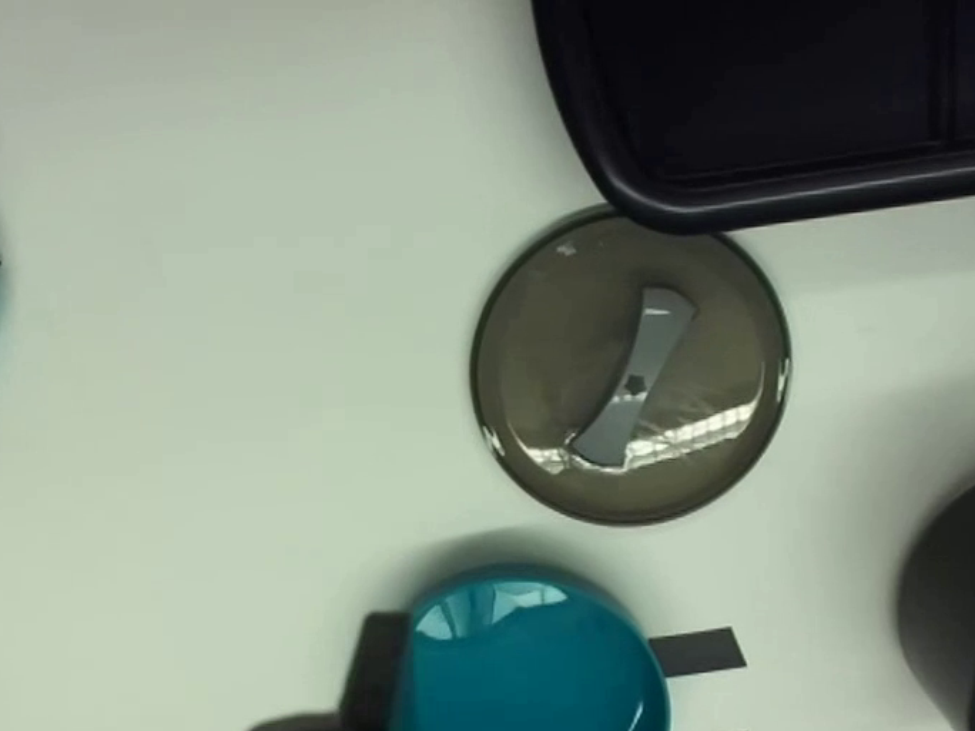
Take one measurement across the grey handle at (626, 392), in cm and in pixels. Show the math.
Actual size ≈ 6.7 cm
Opposite edges: (593, 464), (674, 291)
Size in pixels = √((674 − 593)² + (464 − 291)²) = 191 px
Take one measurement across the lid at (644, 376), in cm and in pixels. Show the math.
Actual size ≈ 11.1 cm
Opposite edges: (477, 343), (781, 404)
Size in pixels = √((781 − 477)² + (404 − 343)²) = 310 px
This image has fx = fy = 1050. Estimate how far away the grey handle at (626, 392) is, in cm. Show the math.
Distance from the camera = focal length × actual size / size in pixels = 1050 × 6.7 / 191 = 36.8 cm
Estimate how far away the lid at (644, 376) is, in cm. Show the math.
Distance from the camera = focal length × actual size / size in pixels = 1050 × 11.1 / 310 = 37.6 cm
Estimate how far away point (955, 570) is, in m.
0.36
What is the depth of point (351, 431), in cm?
38.3
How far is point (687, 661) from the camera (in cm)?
41.1
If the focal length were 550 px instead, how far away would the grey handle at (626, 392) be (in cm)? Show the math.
Distance from the camera = focal length × actual size / size in pixels = 550 × 6.7 / 191 = 19.3 cm
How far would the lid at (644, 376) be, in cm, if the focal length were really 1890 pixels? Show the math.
Distance from the camera = focal length × actual size / size in pixels = 1890 × 11.1 / 310 = 67.7 cm
